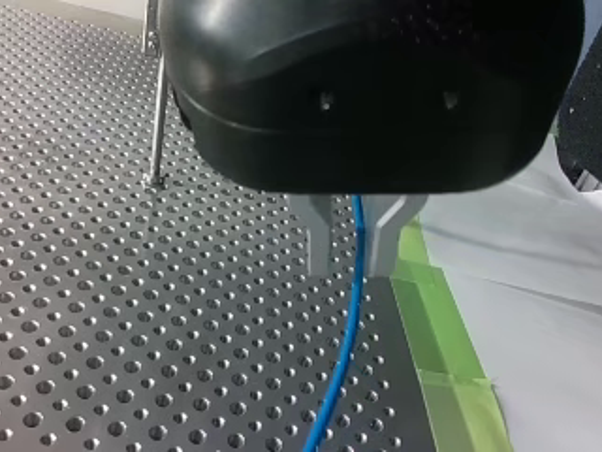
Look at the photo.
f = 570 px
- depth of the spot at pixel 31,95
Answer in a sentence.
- The spot at pixel 31,95 sits about 21.5 inches away.
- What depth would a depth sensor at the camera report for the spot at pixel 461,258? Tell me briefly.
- Estimated at 19.7 inches.
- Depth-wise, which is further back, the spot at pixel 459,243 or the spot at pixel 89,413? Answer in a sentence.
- The spot at pixel 459,243 is farther.
